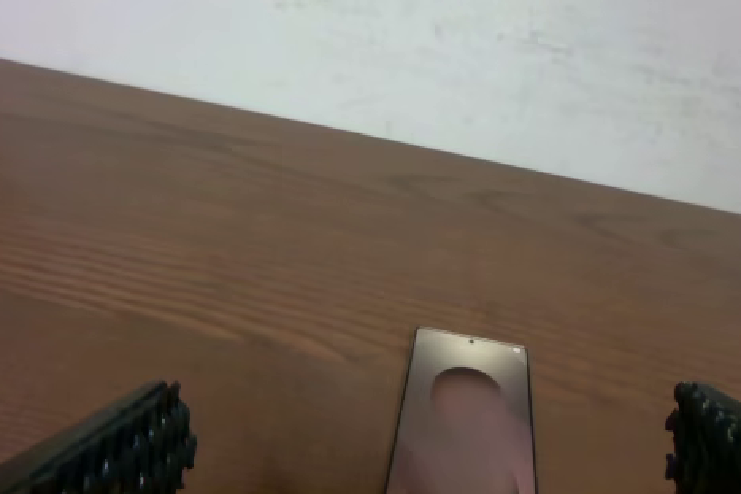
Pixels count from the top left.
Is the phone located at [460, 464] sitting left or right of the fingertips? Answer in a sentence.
To grasp the phone located at [460, 464], the jaws have to slide right.

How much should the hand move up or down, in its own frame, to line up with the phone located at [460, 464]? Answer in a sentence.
The up/down offset of the phone located at [460, 464] from the tool axis, in the gripper frame, is 16.1 cm down.

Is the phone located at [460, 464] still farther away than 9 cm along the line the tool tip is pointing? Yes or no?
yes

